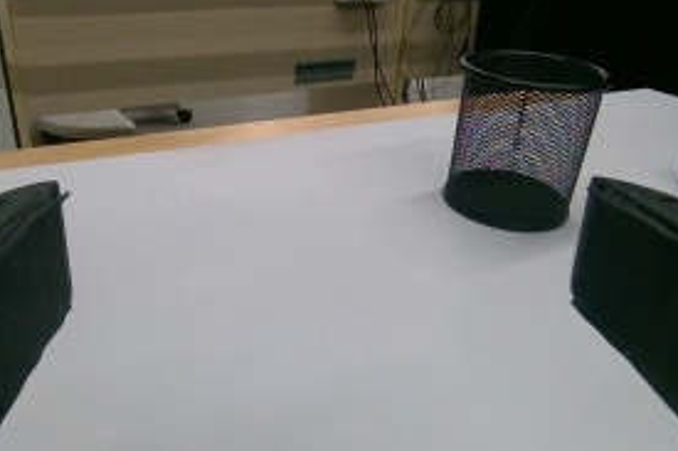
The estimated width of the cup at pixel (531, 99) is 0.078 m.
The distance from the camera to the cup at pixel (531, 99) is 0.308 m.
